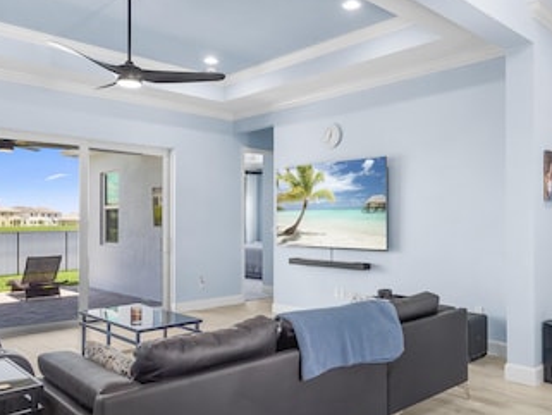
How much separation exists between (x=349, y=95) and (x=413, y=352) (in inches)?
150

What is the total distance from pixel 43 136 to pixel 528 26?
208 inches

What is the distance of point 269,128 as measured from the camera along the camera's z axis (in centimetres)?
752

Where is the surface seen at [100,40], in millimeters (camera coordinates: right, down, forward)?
(-1863, -1793, 5541)

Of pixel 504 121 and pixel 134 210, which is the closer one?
pixel 504 121

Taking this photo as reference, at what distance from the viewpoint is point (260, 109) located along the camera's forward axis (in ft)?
23.7

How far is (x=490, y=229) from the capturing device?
463 centimetres

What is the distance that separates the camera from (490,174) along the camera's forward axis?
4.65 metres

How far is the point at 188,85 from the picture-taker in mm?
6436

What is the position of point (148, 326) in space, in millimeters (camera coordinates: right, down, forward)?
(-1027, 979, 4126)

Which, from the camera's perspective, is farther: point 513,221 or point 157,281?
point 157,281

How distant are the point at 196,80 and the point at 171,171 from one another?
2.71m

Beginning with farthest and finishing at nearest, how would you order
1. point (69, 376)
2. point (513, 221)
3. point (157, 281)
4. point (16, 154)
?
point (157, 281) > point (16, 154) > point (513, 221) > point (69, 376)

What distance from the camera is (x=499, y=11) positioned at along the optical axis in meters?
3.44

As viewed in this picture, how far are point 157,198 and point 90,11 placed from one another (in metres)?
3.10

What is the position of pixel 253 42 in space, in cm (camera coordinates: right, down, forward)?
(-22, -180, 546)

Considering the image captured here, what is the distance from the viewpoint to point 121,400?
5.96ft

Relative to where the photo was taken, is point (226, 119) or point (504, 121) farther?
point (226, 119)

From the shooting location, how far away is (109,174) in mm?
7852

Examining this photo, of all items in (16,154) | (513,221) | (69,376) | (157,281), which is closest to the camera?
(69,376)

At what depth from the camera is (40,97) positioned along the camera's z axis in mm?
5990

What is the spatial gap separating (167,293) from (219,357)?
200 inches

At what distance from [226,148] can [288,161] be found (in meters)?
1.25
